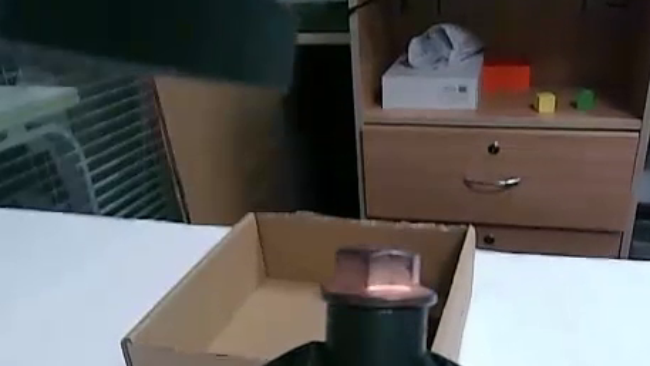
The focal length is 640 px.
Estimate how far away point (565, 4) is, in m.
1.142
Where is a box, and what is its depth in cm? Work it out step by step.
Pixel: (448, 87)
Edge pixels: (383, 81), (480, 81)
Span in the image = 480 - 383 = 97 px
Real span ≈ 16.4 cm
Depth = focal length * real span / span in the image = 640 * 16.4 / 97 = 108.2 cm
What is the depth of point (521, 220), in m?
1.078
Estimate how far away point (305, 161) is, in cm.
158.5
